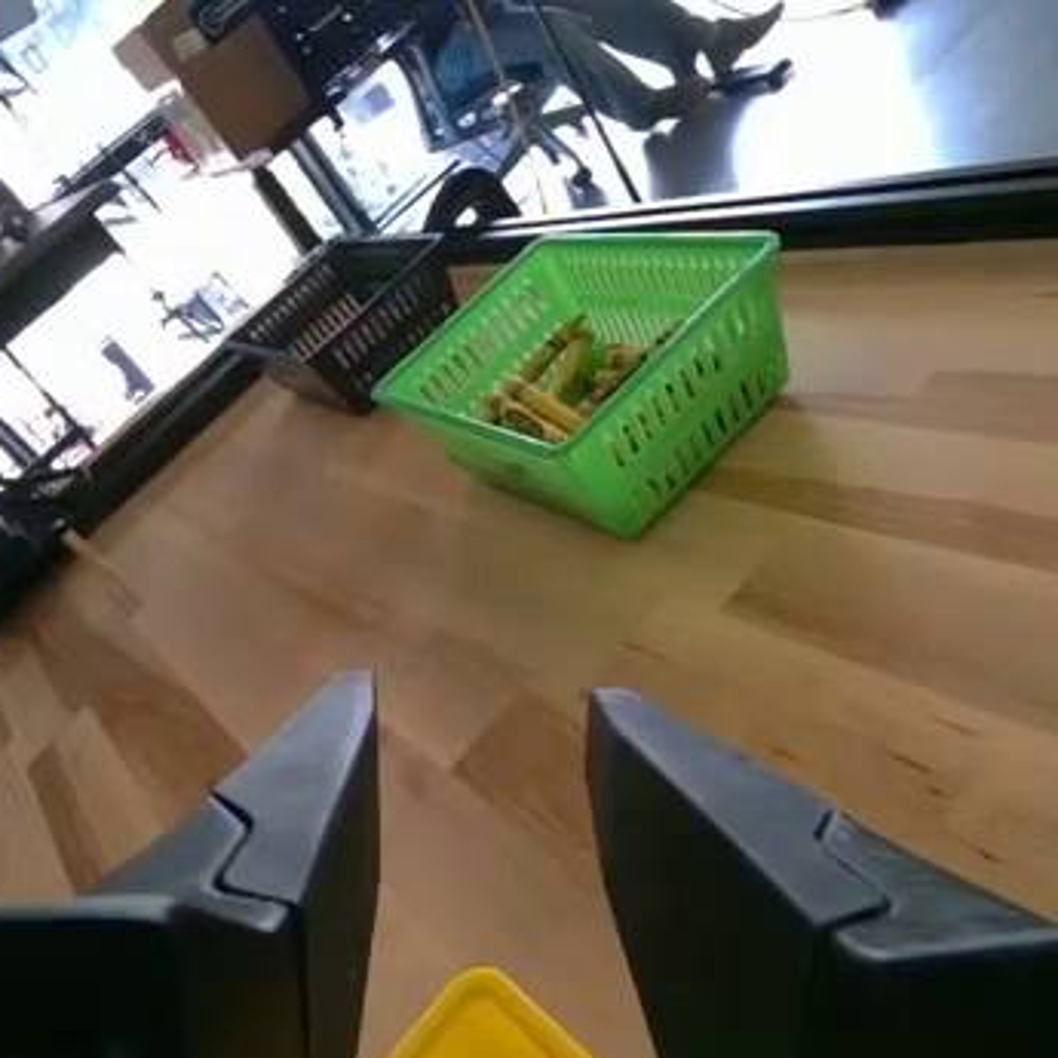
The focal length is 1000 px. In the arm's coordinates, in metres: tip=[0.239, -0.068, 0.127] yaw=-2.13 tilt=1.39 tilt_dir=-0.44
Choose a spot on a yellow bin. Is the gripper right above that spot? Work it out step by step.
Yellow bin: at (489, 1053)
Going straight down, the gripper lands: below the picture
Error right in the picture: about -0.055 m
Error up in the picture: about 0.022 m
Picture right, in the arm's axes = (cos(yaw), sin(yaw)) = (cos(-2.13), sin(-2.13)) = (-0.531, -0.848)
Picture up, in the arm's axes = (-sin(yaw), cos(yaw)) = (0.848, -0.531)
Move = error right * picture right + error up * picture up = -0.055 * (-0.531, -0.848) + 0.022 * (0.848, -0.531) = (0.048, 0.035) m
Goal = tip + move = (0.239, -0.068) + (0.048, 0.035) = (0.287, -0.033) m
Distance to move = sqrt(0.048^2 + 0.035^2) = 0.059 m
Lined up (within 0.02 m)? 0.059 >= 0.02, so no
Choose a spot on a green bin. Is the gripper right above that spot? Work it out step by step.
Green bin: at (645, 280)
Going straight down, the gripper lands: below the picture
Error right in the picture: about 0.041 m
Error up in the picture: about 0.318 m
Picture right, in the arm's axes = (cos(yaw), sin(yaw)) = (cos(-2.13), sin(-2.13)) = (-0.531, -0.848)
Picture up, in the arm's axes = (-sin(yaw), cos(yaw)) = (0.848, -0.531)
Move = error right * picture right + error up * picture up = 0.041 * (-0.531, -0.848) + 0.318 * (0.848, -0.531) = (0.248, -0.204) m
Goal = tip + move = (0.239, -0.068) + (0.248, -0.204) = (0.487, -0.272) m
Distance to move = sqrt(0.248^2 + (-0.204)^2) = 0.321 m
Lined up (within 0.02 m)? 0.321 >= 0.02, so no
